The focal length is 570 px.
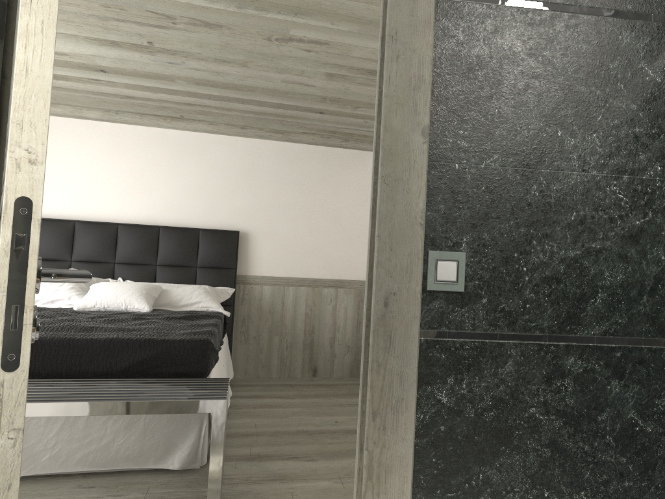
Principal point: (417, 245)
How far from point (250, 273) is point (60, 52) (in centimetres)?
287

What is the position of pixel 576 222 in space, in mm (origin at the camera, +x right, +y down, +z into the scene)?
(536, -77, 1916)

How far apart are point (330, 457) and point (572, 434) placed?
2.35m

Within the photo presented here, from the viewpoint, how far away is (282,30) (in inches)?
146

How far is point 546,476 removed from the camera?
1.87 meters

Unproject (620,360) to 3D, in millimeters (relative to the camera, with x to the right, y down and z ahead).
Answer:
(683, 390, 1912)

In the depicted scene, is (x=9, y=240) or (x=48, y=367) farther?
(x=48, y=367)

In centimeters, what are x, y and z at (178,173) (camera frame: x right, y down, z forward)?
(-261, -79, 620)

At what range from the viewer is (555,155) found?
1917mm

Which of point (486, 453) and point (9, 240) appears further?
point (486, 453)

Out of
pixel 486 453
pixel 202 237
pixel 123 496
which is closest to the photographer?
pixel 486 453

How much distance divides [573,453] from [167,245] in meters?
5.25

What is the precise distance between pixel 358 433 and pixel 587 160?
119cm

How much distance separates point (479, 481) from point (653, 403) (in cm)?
65

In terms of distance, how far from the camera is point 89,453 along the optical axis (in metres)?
3.25

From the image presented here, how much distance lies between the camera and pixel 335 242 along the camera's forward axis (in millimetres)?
6672

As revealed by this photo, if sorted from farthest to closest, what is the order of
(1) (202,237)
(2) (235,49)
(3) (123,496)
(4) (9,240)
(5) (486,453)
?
(1) (202,237) → (2) (235,49) → (3) (123,496) → (5) (486,453) → (4) (9,240)

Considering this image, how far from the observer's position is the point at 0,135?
172 centimetres

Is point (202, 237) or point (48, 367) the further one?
point (202, 237)

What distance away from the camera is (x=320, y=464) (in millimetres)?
3646

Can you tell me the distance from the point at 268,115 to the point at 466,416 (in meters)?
4.70

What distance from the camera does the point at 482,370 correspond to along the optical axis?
1.86 m

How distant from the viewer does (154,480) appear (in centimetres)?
325
